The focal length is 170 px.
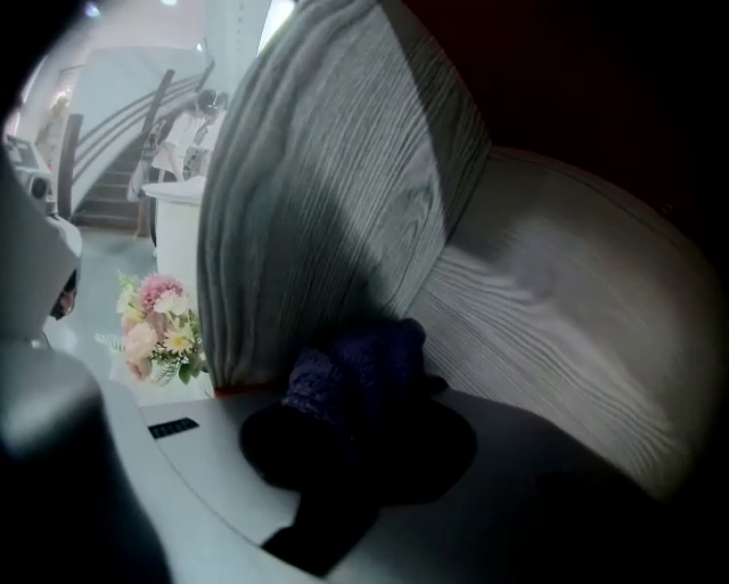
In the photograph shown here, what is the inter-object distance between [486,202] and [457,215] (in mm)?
23

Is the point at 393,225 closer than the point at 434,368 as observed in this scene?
Yes

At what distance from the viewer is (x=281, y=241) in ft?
0.186

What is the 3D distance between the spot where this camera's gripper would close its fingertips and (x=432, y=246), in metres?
0.097

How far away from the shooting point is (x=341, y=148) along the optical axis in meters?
0.049

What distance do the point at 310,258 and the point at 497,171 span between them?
0.134 metres

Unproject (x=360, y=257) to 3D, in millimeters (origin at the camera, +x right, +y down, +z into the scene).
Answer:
(-2, -16, 81)

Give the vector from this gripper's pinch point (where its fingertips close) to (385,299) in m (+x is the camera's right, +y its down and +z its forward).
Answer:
(0.020, -0.047, 0.006)

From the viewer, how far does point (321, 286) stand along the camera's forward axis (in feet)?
0.256

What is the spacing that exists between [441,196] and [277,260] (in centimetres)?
9.2

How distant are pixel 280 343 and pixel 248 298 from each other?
33 mm

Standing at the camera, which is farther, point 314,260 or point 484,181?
point 484,181

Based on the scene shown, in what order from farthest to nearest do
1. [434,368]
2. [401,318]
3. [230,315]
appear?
1. [401,318]
2. [434,368]
3. [230,315]

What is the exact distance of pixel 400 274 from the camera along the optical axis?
106 millimetres

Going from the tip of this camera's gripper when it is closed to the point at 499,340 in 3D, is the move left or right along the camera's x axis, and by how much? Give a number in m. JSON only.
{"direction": "right", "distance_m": 0.090}

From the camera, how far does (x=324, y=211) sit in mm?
59

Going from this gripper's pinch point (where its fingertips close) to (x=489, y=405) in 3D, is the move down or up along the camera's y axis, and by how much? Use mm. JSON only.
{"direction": "down", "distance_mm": 27}

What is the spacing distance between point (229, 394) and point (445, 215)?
0.578ft

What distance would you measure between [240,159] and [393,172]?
2.23 inches

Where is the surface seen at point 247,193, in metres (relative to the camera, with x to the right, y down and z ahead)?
(-0.035, -0.029, 0.042)

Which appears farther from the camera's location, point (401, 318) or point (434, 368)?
point (401, 318)

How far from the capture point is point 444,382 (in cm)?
11.6

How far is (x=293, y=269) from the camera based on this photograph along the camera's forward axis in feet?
0.214

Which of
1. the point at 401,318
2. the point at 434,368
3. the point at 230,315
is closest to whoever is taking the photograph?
the point at 230,315

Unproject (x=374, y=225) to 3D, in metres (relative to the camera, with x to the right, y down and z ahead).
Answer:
(0.004, -0.029, 0.075)

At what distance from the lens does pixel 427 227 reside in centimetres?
9.6

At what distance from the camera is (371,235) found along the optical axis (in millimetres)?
78
